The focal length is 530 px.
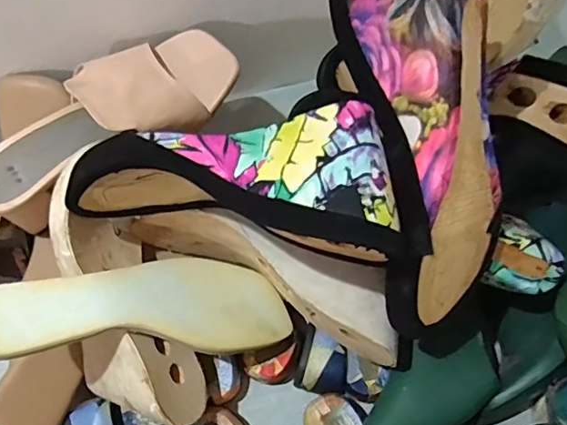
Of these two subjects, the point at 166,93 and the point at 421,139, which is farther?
the point at 166,93

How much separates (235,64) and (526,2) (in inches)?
8.93

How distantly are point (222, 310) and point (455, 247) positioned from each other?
191 millimetres

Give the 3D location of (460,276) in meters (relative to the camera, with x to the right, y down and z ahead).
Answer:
(0.115, 0.043, 0.343)

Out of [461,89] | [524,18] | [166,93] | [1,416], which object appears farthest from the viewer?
[166,93]

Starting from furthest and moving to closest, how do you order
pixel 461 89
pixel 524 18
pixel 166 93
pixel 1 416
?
1. pixel 166 93
2. pixel 1 416
3. pixel 524 18
4. pixel 461 89

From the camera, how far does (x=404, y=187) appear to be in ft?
1.05

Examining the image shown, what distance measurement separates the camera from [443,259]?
0.33 m

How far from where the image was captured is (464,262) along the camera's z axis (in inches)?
13.43

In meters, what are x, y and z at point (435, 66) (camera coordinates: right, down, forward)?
(0.084, -0.078, 0.307)

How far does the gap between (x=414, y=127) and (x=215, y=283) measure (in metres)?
0.21

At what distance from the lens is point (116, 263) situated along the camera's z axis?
0.43 meters

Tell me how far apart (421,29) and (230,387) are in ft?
1.02

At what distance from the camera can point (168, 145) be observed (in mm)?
343

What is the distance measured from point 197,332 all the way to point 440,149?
0.712 feet

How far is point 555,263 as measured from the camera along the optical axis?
0.37m

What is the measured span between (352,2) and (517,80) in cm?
16.2

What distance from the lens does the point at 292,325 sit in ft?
1.46

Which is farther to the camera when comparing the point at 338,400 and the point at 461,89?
the point at 338,400

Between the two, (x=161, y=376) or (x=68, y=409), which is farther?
(x=68, y=409)

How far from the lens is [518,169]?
0.52m

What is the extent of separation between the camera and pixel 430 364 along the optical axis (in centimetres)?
40.4

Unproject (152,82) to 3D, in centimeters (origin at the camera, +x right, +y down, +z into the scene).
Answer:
(-11.0, -10.5, 45.6)
